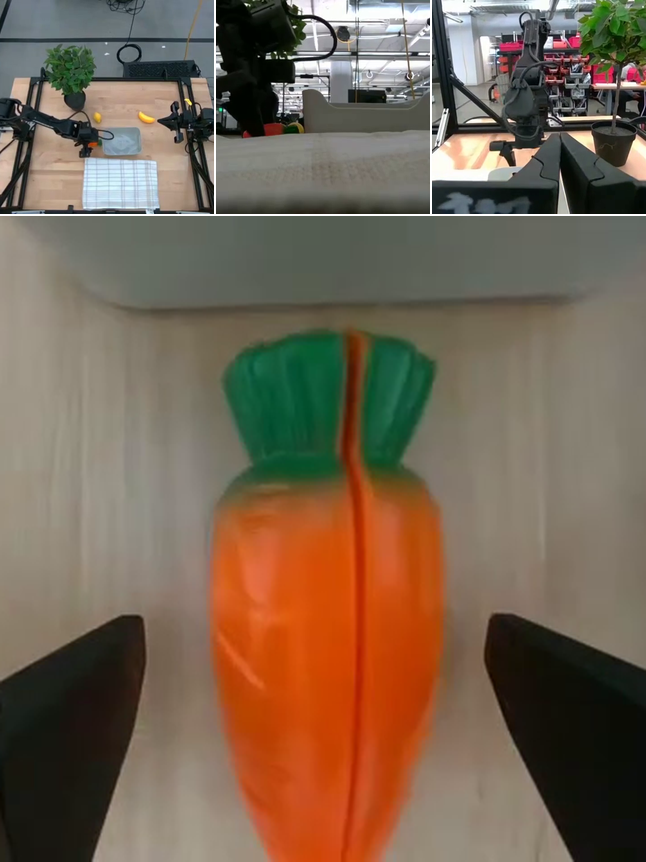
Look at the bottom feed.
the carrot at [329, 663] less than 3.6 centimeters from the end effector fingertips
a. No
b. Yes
b.
